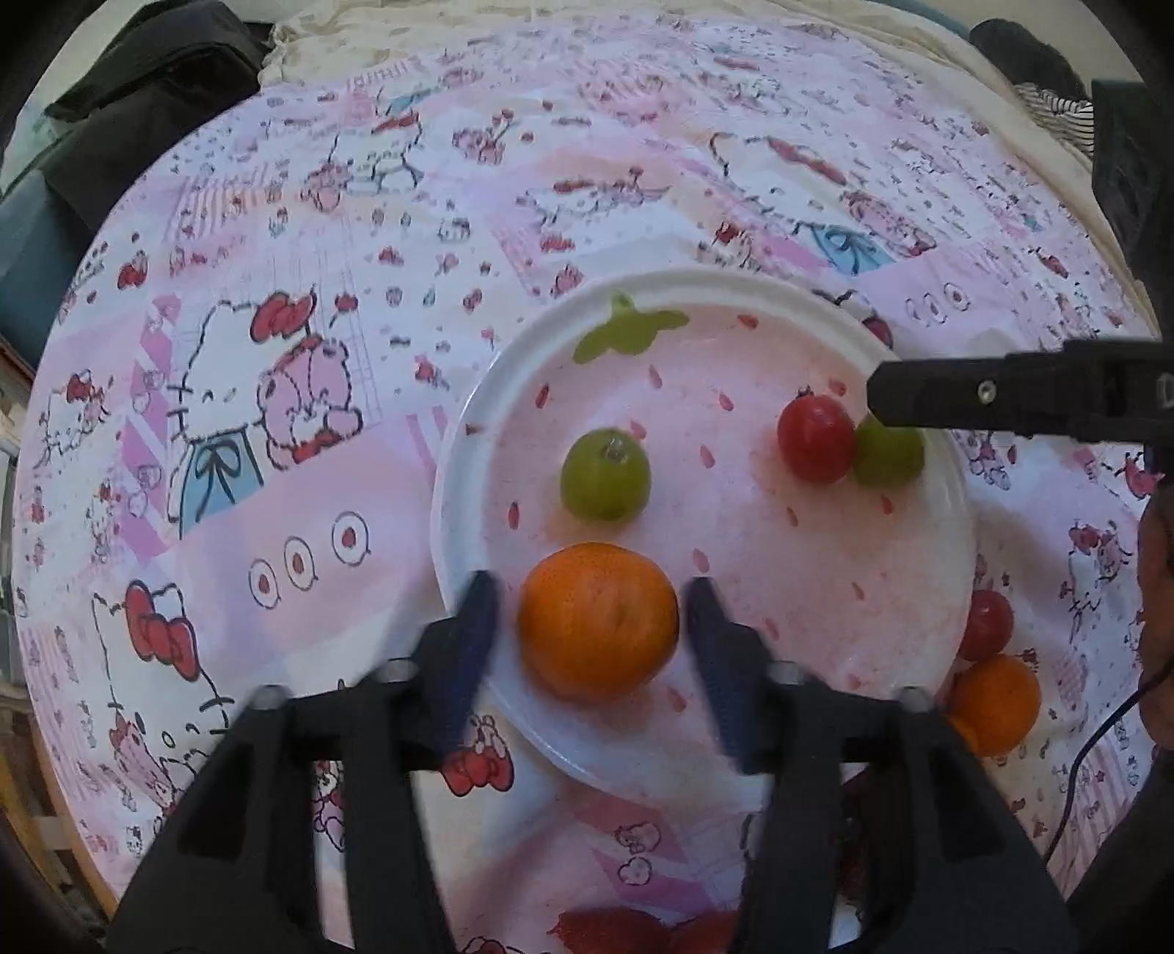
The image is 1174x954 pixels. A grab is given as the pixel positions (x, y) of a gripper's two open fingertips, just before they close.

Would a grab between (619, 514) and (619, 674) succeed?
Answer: No

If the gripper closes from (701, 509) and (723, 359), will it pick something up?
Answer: No

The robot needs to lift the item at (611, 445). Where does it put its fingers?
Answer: [[532, 459], [676, 514]]

